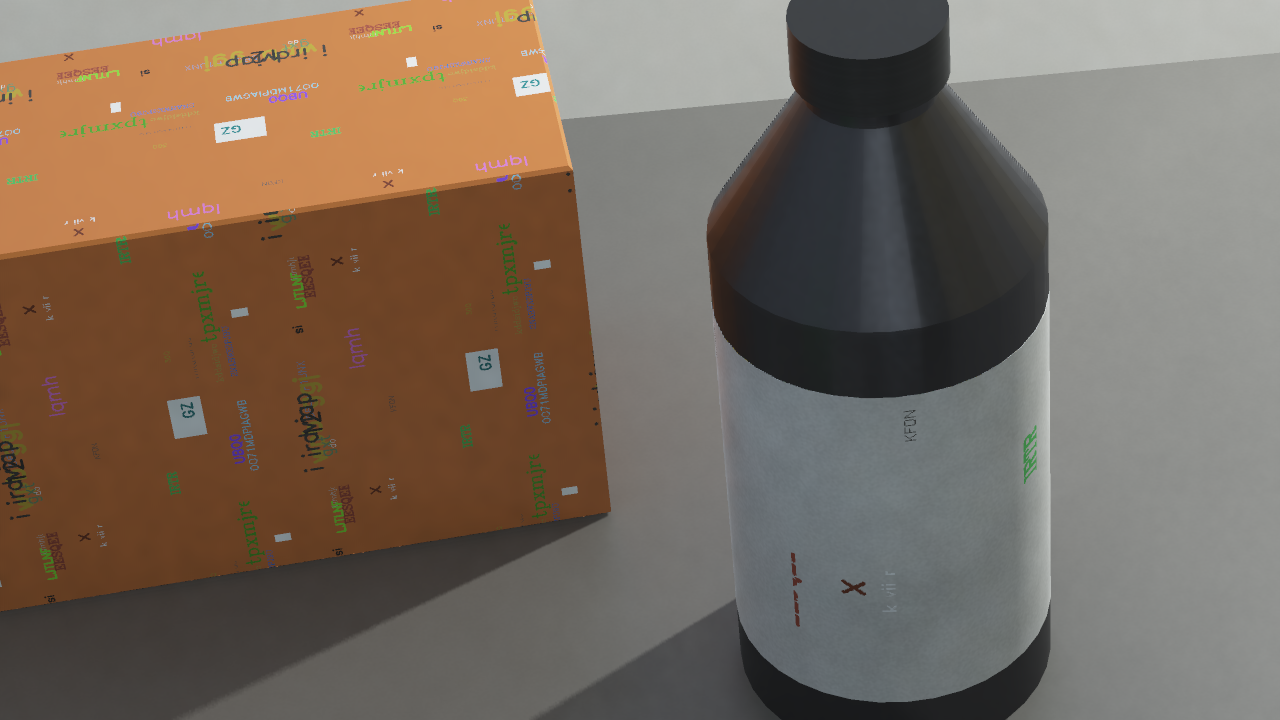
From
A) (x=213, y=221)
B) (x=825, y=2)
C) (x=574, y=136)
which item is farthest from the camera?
(x=574, y=136)

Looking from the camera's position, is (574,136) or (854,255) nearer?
(854,255)

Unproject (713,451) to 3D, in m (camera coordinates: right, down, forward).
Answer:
(0.017, 0.021, 0.809)

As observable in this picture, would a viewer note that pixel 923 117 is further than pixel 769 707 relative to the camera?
No

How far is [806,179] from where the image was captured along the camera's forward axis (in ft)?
2.17

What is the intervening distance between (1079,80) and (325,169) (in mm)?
247

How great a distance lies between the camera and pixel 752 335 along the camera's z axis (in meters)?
0.68

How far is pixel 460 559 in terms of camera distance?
2.586 feet

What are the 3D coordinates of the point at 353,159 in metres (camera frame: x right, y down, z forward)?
(-0.060, -0.042, 0.742)

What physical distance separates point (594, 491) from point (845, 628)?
97mm

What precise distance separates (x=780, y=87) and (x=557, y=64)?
0.07 metres

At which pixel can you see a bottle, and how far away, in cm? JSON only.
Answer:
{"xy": [884, 384], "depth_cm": 66.9}

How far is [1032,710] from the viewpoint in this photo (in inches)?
29.11

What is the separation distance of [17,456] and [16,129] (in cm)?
7.0

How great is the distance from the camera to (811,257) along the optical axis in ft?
2.17

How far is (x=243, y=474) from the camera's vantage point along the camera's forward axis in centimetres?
77.2

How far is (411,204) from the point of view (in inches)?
28.87

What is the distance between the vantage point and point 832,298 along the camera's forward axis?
662 millimetres
